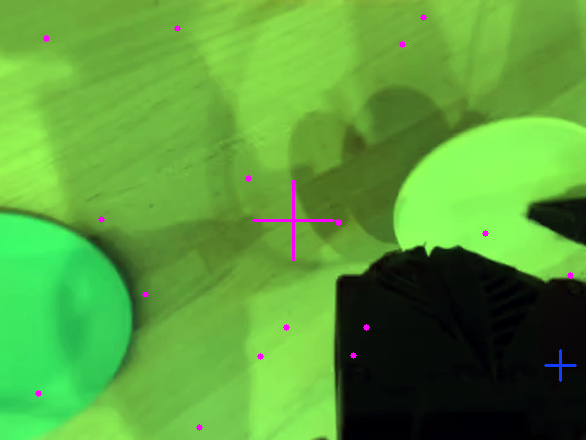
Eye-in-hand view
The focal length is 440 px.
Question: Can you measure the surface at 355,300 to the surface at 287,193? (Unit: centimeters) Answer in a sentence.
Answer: The Euclidean distance from the surface at 355,300 to the surface at 287,193 measures 12.4 cm.

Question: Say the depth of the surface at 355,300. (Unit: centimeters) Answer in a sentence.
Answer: The surface at 355,300 has a depth from the camera of 15.2 cm.

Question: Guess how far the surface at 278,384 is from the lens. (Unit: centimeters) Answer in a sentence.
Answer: From the viewpoint of this photo, the surface at 278,384 is 30.2 cm away.

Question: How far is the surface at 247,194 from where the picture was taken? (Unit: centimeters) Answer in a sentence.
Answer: In this image, the depth of the surface at 247,194 is roughly 25.3 cm.

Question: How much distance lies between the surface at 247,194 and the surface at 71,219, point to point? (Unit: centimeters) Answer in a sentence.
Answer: A straight line from the surface at 247,194 to the surface at 71,219 would be 8.7 cm long.

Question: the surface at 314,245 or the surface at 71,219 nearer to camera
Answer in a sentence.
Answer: In this photo, of the surface at 314,245 and the surface at 71,219, the one closer to the camera is the surface at 71,219.

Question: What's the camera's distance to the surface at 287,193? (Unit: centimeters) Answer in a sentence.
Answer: The distance between the lens and the surface at 287,193 is 26.5 cm.

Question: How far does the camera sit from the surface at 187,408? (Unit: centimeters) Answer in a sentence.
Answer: From the look of it, the surface at 187,408 is 27.3 cm from the camera.

